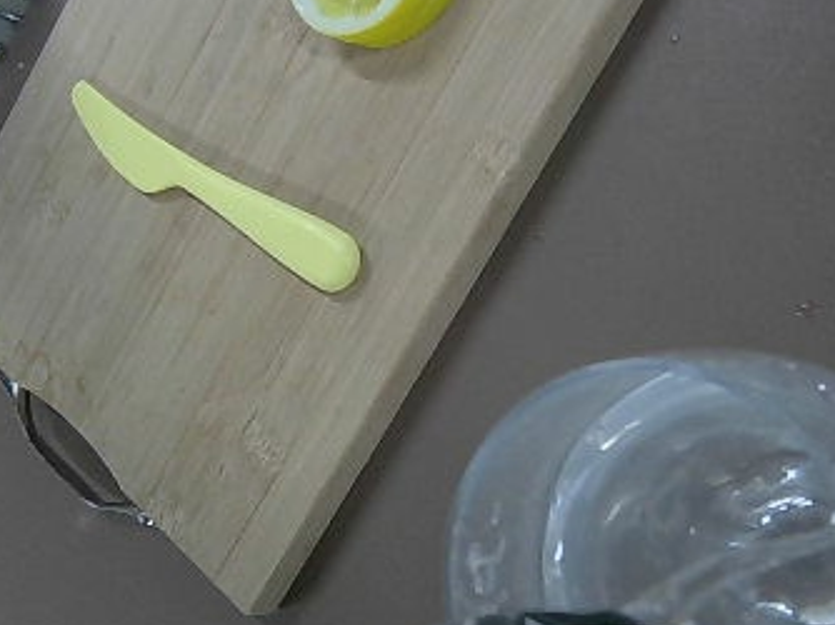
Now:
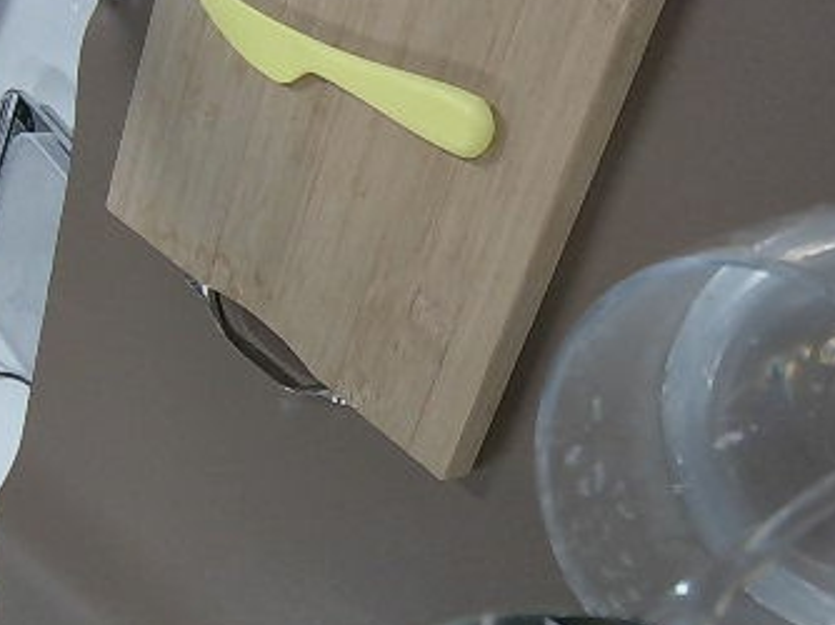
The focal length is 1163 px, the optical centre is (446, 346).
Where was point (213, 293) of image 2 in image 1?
[24, 393]
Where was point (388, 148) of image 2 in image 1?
[245, 271]
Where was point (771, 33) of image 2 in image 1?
[632, 221]
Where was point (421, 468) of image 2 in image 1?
[225, 601]
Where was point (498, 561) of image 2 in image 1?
out of view
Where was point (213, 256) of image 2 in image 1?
[33, 354]
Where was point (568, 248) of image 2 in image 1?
[412, 394]
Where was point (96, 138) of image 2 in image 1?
out of view
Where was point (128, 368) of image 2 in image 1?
out of view
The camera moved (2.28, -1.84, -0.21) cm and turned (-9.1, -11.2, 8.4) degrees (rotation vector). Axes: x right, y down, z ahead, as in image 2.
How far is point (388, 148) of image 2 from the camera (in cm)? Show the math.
Same point in image 1: (245, 271)
Lens distortion: small
Without the rotation = (245, 271) rotated by (9.1, 11.2, -8.4) degrees = (450, 99)
Shift in x = 450 - 388 = 62 px
Pixels from centre = 450 - 446 = 4 px
Depth = (focal length · move right - pixels from centre · move ahead) / shift = (1163 · 2.28 - 4 · (-0.21)) / 62 = (2651.64 - (-0.84)) / 62 = 2652.48 / 62 = 42.8 cm
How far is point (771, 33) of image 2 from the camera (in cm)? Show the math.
Same point in image 1: (632, 221)
Lens distortion: small
Without the rotation = (632, 221) rotated by (9.1, 11.2, -8.4) degrees = (849, -29)
Shift in x = 849 - 771 = 78 px
Pixels from centre = 849 - 446 = 403 px
Depth = (focal length · move right - pixels from centre · move ahead) / shift = (1163 · 2.28 - 403 · (-0.21)) / 78 = (2651.64 - (-84.63)) / 78 = 2736.27 / 78 = 35.1 cm
